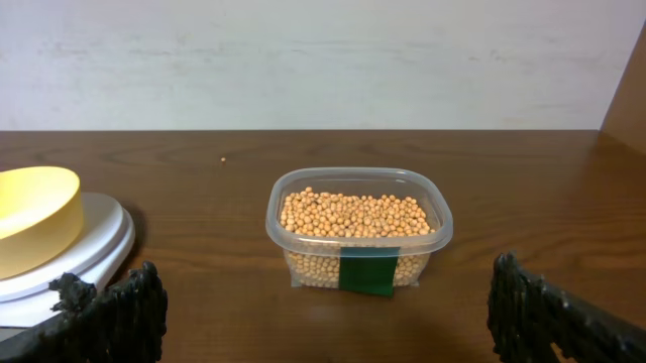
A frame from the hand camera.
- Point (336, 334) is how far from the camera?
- Approximately 261 millimetres
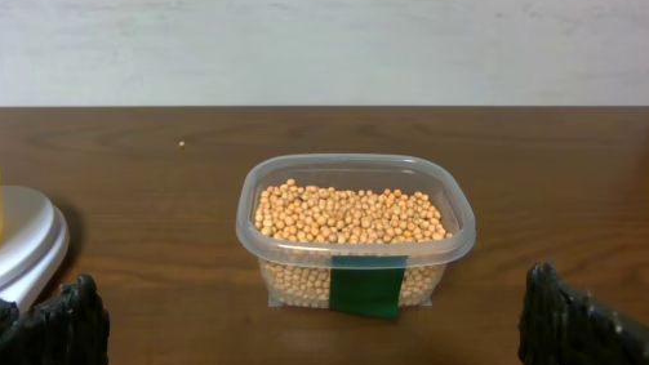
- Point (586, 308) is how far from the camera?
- Approximately 75 millimetres
